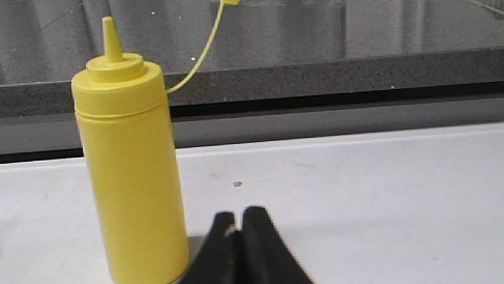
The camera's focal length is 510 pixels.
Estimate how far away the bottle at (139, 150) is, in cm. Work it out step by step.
Real size ≈ 6.0 cm
Endpoints: (87, 161), (173, 144)
Size in pixels = √((173 - 87)² + (161 - 144)²) = 88 px
Depth = focal length × real size / size in pixels = 510 × 6.0 / 88 = 34.8 cm
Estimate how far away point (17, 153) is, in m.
0.609
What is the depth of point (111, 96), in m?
0.322
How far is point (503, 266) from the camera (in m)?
0.379
